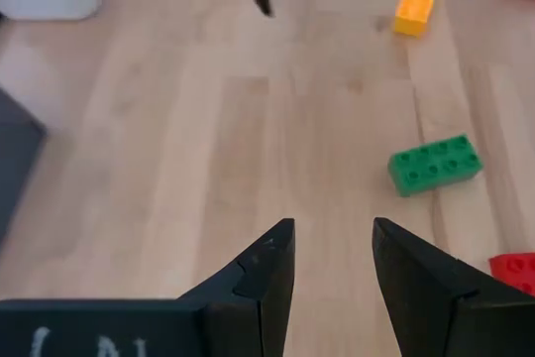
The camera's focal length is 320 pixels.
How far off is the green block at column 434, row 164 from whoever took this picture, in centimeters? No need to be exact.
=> It's 25 centimeters away.
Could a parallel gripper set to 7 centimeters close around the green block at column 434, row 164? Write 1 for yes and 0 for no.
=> 1
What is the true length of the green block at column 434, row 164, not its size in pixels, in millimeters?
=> Estimated 66 millimeters.
